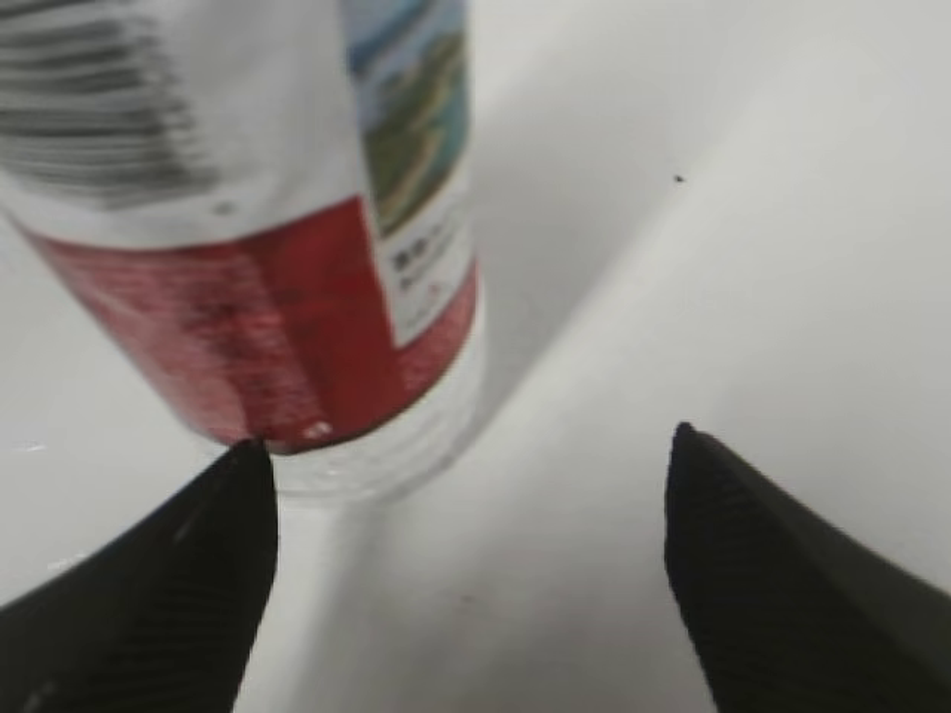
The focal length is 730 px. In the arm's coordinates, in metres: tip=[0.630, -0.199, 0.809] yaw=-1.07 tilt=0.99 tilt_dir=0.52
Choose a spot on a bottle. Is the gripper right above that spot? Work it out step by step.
Bottle: pixel (245, 196)
Going straight down, the gripper lands at: (472, 541)
Offset right in the image ≈ -0.024 m
Offset up in the image ≈ 0.013 m
Image right, in the arm's axes = (cos(yaw), sin(yaw)) = (cos(-1.07), sin(-1.07)) = (0.480, -0.877)
Image up, in the arm's axes = (-sin(yaw), cos(yaw)) = (0.877, 0.480)
Move = offset right · image right + offset up · image up = -0.024 · (0.480, -0.877) + 0.013 · (0.877, 0.480) = (0.000, 0.027) m
Target = tip + move = (0.630, -0.199) + (0.000, 0.027) = (0.630, -0.172) m
Length of the move = √(0.000² + 0.027²) = 0.027 m
Lined up (within 0.02 m)? 0.027 ≥ 0.02, so no
